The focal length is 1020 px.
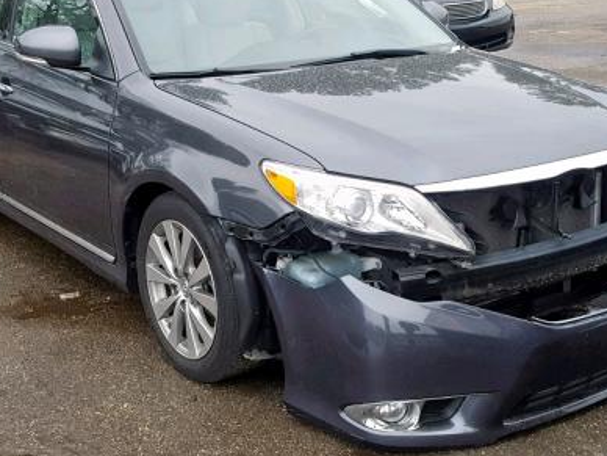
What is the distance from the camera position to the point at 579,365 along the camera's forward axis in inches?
127

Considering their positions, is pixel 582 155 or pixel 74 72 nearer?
pixel 582 155

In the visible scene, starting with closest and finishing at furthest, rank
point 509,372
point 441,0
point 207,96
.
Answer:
point 509,372 < point 207,96 < point 441,0

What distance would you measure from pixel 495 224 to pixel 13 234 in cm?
335

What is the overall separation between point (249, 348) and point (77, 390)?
2.55 feet

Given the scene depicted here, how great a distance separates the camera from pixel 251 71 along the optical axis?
4160 mm

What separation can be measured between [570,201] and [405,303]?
856 millimetres

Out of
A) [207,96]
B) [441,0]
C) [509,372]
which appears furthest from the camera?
[441,0]

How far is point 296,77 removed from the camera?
4.05 m

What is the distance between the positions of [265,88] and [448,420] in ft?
4.76

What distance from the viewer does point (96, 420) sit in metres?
3.66

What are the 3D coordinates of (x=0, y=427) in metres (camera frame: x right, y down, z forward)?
(-1.06, 0.69, 3.63)

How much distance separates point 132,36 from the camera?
4.18 metres

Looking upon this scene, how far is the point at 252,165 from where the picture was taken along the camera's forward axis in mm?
3399

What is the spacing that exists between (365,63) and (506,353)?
1.67 metres

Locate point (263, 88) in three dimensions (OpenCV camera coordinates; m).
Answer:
(-0.15, -0.53, 3.89)

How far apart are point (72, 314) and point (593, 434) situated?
2370mm

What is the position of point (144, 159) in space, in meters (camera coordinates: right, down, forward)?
(-0.59, -0.26, 3.81)

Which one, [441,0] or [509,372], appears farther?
[441,0]

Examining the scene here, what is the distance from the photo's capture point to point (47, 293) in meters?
4.89

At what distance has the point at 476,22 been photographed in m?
10.3

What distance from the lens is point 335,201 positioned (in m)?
3.22

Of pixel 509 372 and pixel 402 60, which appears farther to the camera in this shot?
pixel 402 60
